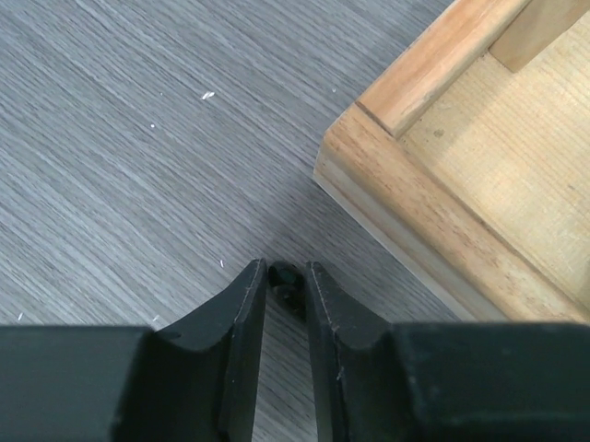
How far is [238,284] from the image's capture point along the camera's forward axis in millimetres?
114

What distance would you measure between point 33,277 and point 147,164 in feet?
0.22

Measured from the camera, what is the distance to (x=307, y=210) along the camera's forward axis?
0.15 metres

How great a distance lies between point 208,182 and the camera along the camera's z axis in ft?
0.51

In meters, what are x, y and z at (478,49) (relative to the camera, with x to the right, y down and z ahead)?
(0.060, -0.056, 0.113)

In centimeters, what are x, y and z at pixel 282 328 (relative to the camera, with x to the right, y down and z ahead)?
(-0.3, 4.2, 14.9)

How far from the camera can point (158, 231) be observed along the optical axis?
153 mm

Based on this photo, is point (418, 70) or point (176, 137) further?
point (176, 137)

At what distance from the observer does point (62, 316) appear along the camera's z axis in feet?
0.49

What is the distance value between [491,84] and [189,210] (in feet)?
0.46

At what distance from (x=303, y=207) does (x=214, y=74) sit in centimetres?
7.2

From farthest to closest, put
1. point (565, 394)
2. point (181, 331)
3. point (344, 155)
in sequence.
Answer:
point (344, 155), point (181, 331), point (565, 394)

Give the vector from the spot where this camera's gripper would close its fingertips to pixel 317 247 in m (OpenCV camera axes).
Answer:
(0.014, -0.009, 0.003)

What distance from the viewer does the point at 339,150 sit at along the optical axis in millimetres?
104

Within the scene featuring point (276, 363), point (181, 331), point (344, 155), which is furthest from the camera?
point (276, 363)

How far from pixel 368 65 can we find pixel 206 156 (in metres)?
0.08

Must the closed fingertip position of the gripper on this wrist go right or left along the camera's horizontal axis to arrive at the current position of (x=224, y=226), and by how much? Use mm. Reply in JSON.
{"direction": "left", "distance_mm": 26}

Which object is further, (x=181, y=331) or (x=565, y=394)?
(x=181, y=331)

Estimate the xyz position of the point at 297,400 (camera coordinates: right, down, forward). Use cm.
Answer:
(0.3, 7.1, 14.6)

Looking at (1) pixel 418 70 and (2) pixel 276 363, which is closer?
(1) pixel 418 70

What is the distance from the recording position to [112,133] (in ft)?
0.52

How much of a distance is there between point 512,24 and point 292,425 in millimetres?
178

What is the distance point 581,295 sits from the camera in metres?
0.15

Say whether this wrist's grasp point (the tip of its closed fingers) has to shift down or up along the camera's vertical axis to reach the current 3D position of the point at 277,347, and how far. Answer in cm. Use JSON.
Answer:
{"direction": "down", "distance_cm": 3.2}

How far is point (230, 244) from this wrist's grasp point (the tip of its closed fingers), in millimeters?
25

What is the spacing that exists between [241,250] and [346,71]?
0.09 meters

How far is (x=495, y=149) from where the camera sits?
152mm
